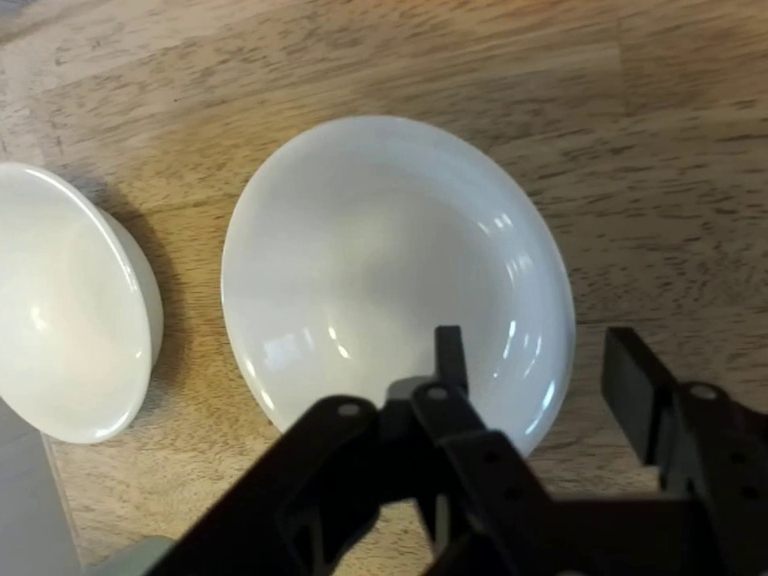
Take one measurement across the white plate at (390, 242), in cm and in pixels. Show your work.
Physical size ~ 12.7 cm
Edge pixels: (222, 262), (570, 296)
Apparent size = sqrt((570 - 222)**2 + (296 - 262)**2) = 350 px
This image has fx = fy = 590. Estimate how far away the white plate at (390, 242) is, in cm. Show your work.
Distance = focal length * physical size / apparent size = 590 * 12.7 / 350 = 21.4 cm
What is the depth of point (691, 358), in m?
0.197
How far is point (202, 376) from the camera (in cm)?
29.4
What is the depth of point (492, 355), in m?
0.209
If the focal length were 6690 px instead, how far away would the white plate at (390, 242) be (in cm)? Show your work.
Distance = focal length * physical size / apparent size = 6690 * 12.7 / 350 = 242.8 cm
